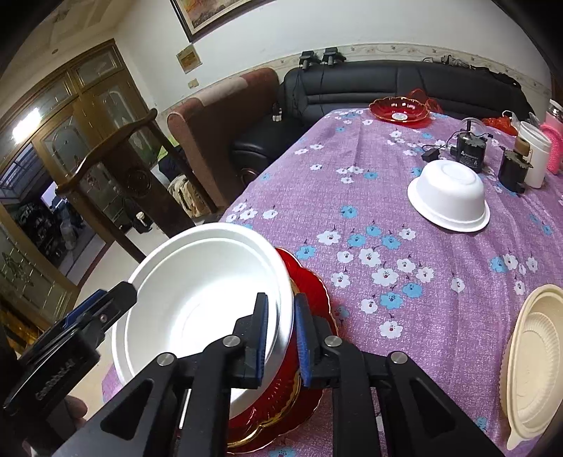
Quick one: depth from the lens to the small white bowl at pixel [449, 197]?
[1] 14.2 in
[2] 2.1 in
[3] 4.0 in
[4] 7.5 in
4
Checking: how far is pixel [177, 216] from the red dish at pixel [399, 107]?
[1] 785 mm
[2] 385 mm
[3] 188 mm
1
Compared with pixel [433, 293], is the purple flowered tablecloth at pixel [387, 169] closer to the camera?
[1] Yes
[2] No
2
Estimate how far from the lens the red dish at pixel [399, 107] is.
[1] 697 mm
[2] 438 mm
2
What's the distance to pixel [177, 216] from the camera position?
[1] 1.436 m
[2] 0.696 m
2
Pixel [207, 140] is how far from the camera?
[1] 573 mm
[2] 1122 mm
2
